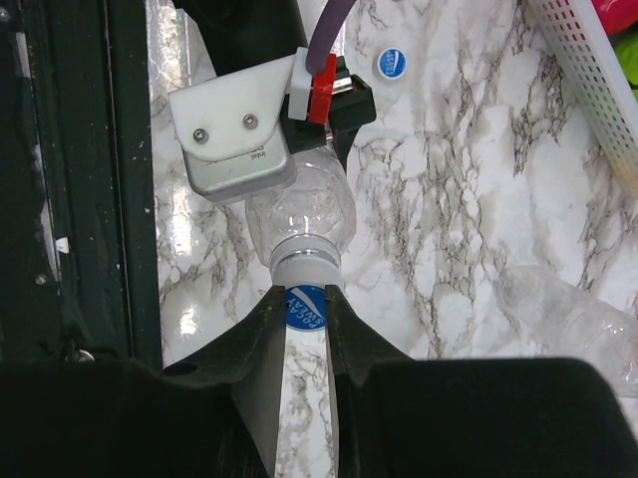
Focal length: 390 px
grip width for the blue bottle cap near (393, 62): 2.7cm
